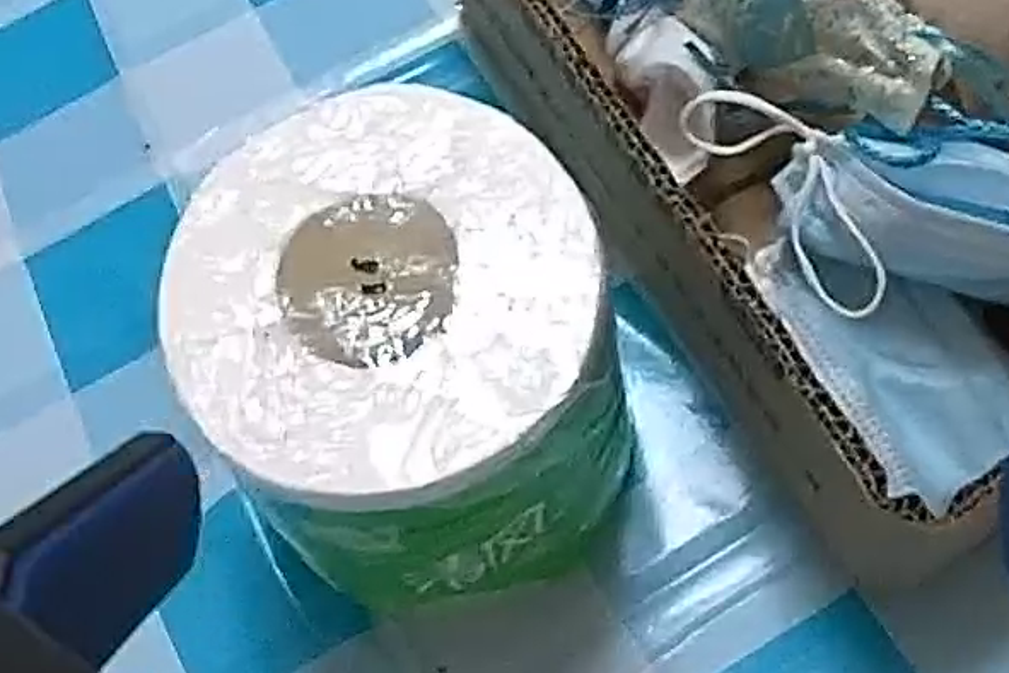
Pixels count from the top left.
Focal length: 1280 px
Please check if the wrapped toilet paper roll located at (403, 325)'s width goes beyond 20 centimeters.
No
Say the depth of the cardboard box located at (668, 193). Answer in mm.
About 305 millimeters
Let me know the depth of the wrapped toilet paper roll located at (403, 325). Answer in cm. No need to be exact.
About 26 centimeters
